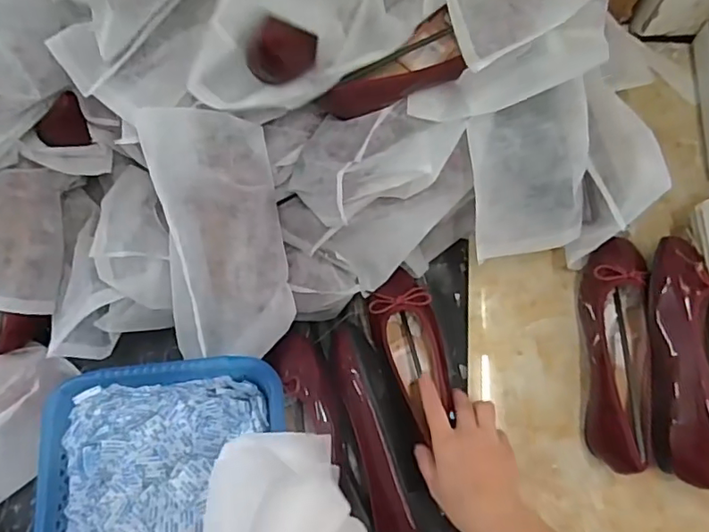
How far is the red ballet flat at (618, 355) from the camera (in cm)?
58.2
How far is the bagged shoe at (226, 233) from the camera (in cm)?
55.0
